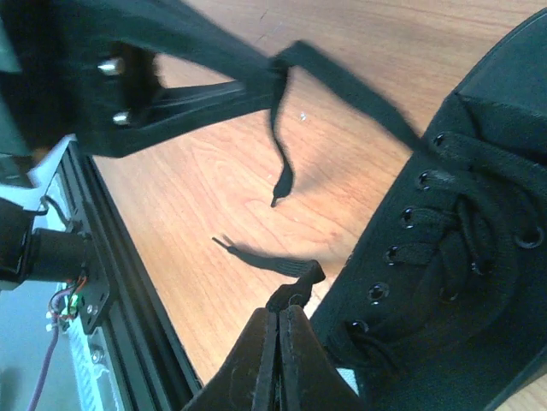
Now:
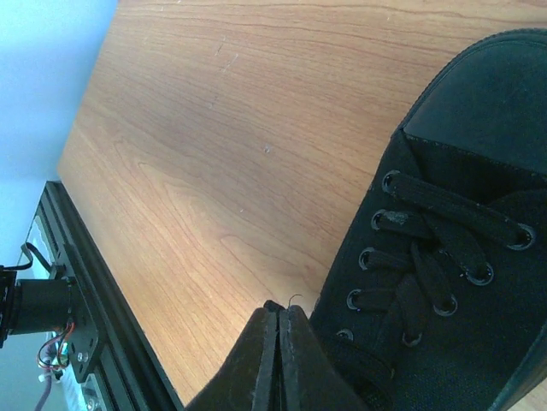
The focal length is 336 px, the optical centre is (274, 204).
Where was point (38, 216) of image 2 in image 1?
[57, 174]
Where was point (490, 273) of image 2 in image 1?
[539, 237]
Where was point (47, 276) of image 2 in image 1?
[64, 229]
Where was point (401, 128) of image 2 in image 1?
[455, 92]
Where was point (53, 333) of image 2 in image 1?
[64, 284]
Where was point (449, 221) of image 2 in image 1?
[502, 181]
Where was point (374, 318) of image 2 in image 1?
[413, 272]
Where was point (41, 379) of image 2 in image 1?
[48, 329]
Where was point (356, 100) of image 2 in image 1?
[403, 72]
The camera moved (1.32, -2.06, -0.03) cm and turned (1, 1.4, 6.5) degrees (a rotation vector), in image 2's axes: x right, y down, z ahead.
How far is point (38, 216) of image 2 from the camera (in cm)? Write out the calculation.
In image 1: (57, 174)
Lens distortion: small
Without the rotation = (57, 174) rotated by (-1, -1.4, -6.5) degrees = (44, 205)
Shift in y = 205 - 216 = -11 px
Pixels from centre = 205 - 204 = 1 px
Depth = (focal length × move down - pixels from centre × move ahead) / shift = (336 × (-2.06) - 1 × (-0.03)) / (-11) = (-692.16 - (-0.03)) / (-11) = -692.13 / (-11) = 62.9 cm
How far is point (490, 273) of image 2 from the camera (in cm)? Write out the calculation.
In image 1: (539, 237)
Lens distortion: small
Without the rotation = (539, 237) rotated by (-1, -1.4, -6.5) degrees = (529, 213)
Shift in y = 213 - 273 = -60 px
Pixels from centre = 213 - 204 = 9 px
Depth = (focal length × move down - pixels from centre × move ahead) / shift = (336 × (-2.06) - 9 × (-0.03)) / (-60) = (-692.16 - (-0.27)) / (-60) = -691.89 / (-60) = 11.5 cm
